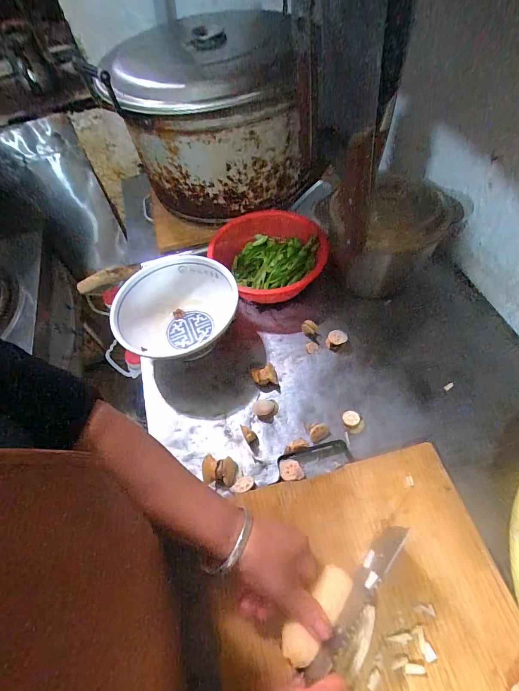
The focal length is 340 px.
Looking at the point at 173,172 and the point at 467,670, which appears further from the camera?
the point at 173,172

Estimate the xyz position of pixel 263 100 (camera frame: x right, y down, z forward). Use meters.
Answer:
(0.006, -0.387, 0.540)

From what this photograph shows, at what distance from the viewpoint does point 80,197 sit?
3.354 ft

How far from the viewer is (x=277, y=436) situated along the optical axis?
19.45 inches

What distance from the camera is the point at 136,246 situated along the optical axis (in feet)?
3.66

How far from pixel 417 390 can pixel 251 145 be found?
19.37 inches

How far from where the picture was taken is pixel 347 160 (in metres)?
0.67

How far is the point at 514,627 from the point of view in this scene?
34.4 centimetres

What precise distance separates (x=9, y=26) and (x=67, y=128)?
236 mm

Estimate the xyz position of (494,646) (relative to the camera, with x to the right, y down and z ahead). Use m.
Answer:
(0.231, 0.296, 0.336)

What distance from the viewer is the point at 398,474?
42.6 cm

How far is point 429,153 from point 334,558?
0.81 m

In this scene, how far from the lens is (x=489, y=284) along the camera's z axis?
650 millimetres

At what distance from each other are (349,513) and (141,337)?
0.43 m

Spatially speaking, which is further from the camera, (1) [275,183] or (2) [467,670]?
(1) [275,183]

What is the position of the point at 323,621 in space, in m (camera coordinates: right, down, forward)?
(0.060, 0.258, 0.320)

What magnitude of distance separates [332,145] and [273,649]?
0.73 meters

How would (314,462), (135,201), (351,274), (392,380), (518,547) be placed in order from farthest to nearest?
(135,201)
(351,274)
(392,380)
(314,462)
(518,547)

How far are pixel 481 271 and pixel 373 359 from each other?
319mm

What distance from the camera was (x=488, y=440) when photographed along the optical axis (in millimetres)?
476

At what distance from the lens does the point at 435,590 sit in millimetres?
362

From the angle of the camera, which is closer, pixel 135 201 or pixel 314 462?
pixel 314 462

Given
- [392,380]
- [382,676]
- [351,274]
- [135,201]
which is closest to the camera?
[382,676]
